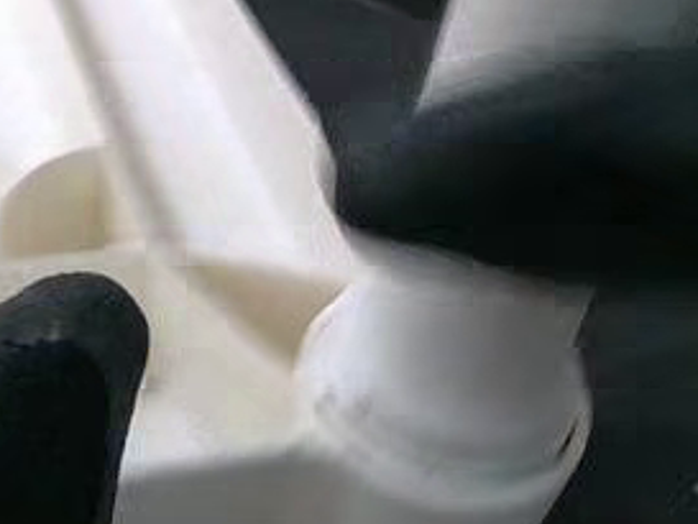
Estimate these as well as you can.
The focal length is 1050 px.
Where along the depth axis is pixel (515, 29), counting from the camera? 135 mm
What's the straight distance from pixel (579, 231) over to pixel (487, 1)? 40 mm
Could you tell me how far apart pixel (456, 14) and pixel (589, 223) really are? 45 mm
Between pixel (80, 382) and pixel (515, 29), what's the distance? 77 mm
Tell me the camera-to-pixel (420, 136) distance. 114 mm
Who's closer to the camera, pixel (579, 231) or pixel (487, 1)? pixel (579, 231)
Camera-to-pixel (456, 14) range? 143 mm
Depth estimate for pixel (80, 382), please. 86 mm
